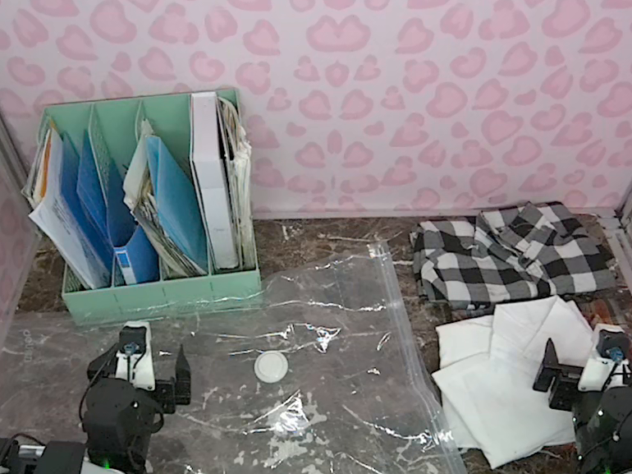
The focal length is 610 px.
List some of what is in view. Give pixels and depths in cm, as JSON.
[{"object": "black white plaid shirt", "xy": [557, 244], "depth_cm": 114.3}, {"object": "white binder", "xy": [208, 147], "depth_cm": 96.5}]
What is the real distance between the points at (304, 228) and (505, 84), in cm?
45.0
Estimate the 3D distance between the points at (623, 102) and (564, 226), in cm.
24.3
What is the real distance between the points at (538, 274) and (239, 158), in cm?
57.1
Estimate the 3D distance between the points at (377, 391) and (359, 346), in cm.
9.9
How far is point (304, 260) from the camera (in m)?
1.167
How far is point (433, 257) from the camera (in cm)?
111.8
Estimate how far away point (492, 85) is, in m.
1.061
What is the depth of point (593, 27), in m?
0.980
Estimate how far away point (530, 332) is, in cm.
98.1
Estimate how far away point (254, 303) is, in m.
1.059
